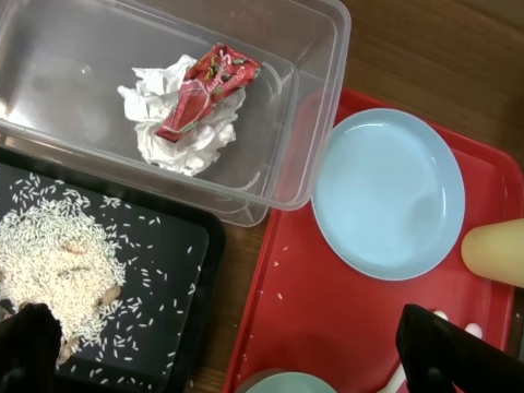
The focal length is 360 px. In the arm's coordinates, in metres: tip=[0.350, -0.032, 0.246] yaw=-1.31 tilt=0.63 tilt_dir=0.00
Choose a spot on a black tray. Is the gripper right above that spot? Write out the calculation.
Black tray: at (185, 284)
Spot straight below the gripper: (178, 271)
Gap right in the picture: about 0.007 m
Gap up in the picture: about -0.012 m
Picture right, in the arm's axes = (cos(yaw), sin(yaw)) = (cos(-1.31), sin(-1.31)) = (0.258, -0.966)
Picture up, in the arm's axes = (-sin(yaw), cos(yaw)) = (0.966, 0.258)
Move = gap right * picture right + gap up * picture up = 0.007 * (0.258, -0.966) + (-0.012) * (0.966, 0.258) = (-0.010, -0.010) m
Target = tip + move = (0.350, -0.032) + (-0.010, -0.010) = (0.340, -0.042) m
Distance to move = sqrt((-0.010)^2 + (-0.010)^2) = 0.014 m
Lined up (within 0.02 m)? 0.014 < 0.02, so yes
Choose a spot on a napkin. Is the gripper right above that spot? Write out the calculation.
Napkin: at (183, 156)
Spot straight below the gripper: (178, 271)
Gap right in the picture: about 0.000 m
Gap up in the picture: about 0.100 m
Picture right, in the arm's axes = (cos(yaw), sin(yaw)) = (cos(-1.31), sin(-1.31)) = (0.258, -0.966)
Picture up, in the arm's axes = (-sin(yaw), cos(yaw)) = (0.966, 0.258)
Move = gap right * picture right + gap up * picture up = 0.000 * (0.258, -0.966) + 0.100 * (0.966, 0.258) = (0.097, 0.026) m
Target = tip + move = (0.350, -0.032) + (0.097, 0.026) = (0.447, -0.006) m
Distance to move = sqrt(0.097^2 + 0.026^2) = 0.100 m
Lined up (within 0.02 m)? 0.100 >= 0.02, so no
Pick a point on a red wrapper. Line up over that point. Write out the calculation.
Red wrapper: at (212, 87)
Spot straight below the gripper: (178, 271)
Gap right in the picture: about 0.025 m
Gap up in the picture: about 0.170 m
Picture right, in the arm's axes = (cos(yaw), sin(yaw)) = (cos(-1.31), sin(-1.31)) = (0.258, -0.966)
Picture up, in the arm's axes = (-sin(yaw), cos(yaw)) = (0.966, 0.258)
Move = gap right * picture right + gap up * picture up = 0.025 * (0.258, -0.966) + 0.170 * (0.966, 0.258) = (0.171, 0.020) m
Target = tip + move = (0.350, -0.032) + (0.171, 0.020) = (0.521, -0.012) m
Distance to move = sqrt(0.171^2 + 0.020^2) = 0.172 m
Lined up before the move (within 0.02 m)? 0.172 >= 0.02, so no
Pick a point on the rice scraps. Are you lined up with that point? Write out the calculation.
Rice scraps: at (43, 257)
Spot straight below the gripper: (178, 271)
Gap right in the picture: about -0.121 m
Gap up in the picture: about 0.013 m
Picture right, in the arm's axes = (cos(yaw), sin(yaw)) = (cos(-1.31), sin(-1.31)) = (0.258, -0.966)
Picture up, in the arm's axes = (-sin(yaw), cos(yaw)) = (0.966, 0.258)
Move = gap right * picture right + gap up * picture up = -0.121 * (0.258, -0.966) + 0.013 * (0.966, 0.258) = (-0.019, 0.120) m
Target = tip + move = (0.350, -0.032) + (-0.019, 0.120) = (0.331, 0.088) m
Distance to move = sqrt((-0.019)^2 + 0.120^2) = 0.121 m
Lined up (within 0.02 m)? 0.121 >= 0.02, so no
